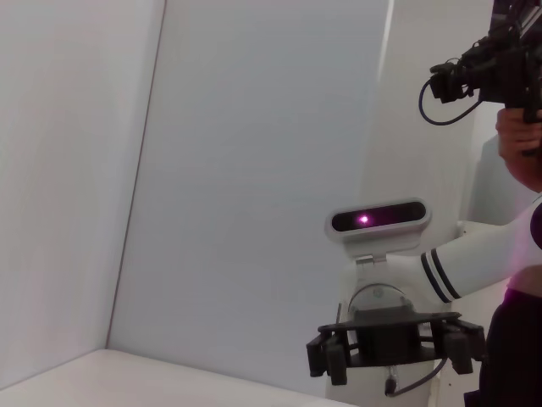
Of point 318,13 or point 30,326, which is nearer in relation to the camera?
point 30,326

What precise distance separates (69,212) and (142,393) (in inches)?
10.64

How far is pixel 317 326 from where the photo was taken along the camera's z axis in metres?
0.83

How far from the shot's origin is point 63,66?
65.6 cm

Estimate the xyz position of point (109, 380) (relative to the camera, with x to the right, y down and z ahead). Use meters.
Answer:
(-0.223, 0.250, 0.746)

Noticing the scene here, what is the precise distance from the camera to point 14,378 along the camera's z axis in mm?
656

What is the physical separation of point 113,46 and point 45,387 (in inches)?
18.94

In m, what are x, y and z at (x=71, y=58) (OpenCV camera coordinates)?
(-0.249, -0.189, 0.669)

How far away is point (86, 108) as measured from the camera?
2.352 ft

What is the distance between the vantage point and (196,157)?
0.87 m

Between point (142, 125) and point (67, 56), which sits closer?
point (67, 56)

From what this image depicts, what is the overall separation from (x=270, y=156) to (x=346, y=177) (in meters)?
0.13

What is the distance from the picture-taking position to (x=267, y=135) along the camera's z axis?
2.796 ft

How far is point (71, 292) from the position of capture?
0.75 m

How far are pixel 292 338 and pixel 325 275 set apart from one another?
0.377 feet

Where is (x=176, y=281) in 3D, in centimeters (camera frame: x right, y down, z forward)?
(-14.9, 12.8, 86.5)

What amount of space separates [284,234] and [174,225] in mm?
188

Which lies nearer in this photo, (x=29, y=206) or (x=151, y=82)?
(x=29, y=206)

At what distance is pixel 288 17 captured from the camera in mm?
853

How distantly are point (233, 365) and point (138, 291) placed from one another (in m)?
0.20

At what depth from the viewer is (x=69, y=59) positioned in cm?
66.4
